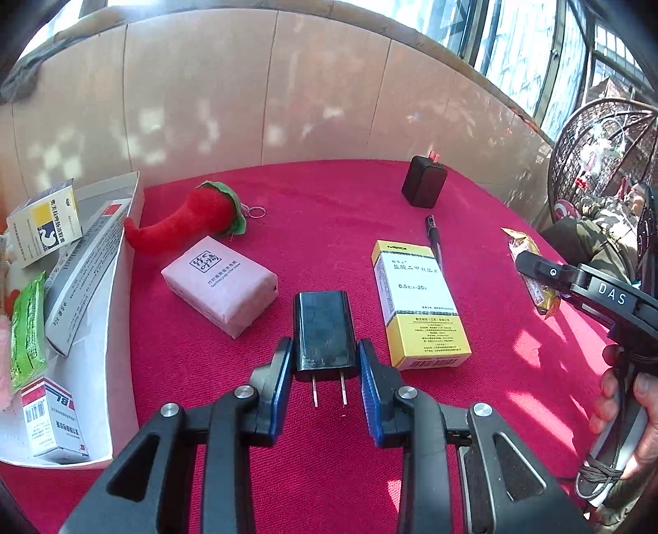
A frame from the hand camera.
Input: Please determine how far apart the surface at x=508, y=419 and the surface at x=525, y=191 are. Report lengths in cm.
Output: approximately 137.9 centimeters
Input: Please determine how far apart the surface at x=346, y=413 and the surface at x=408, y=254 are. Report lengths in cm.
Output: approximately 14.4 centimeters
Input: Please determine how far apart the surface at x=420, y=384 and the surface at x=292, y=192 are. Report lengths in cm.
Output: approximately 25.7 centimeters
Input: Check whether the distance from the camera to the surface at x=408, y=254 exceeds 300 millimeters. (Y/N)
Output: N
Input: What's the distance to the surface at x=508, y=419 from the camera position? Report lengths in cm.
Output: approximately 13.7 centimeters
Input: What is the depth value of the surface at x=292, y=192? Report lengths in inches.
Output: approximately 11.9 inches
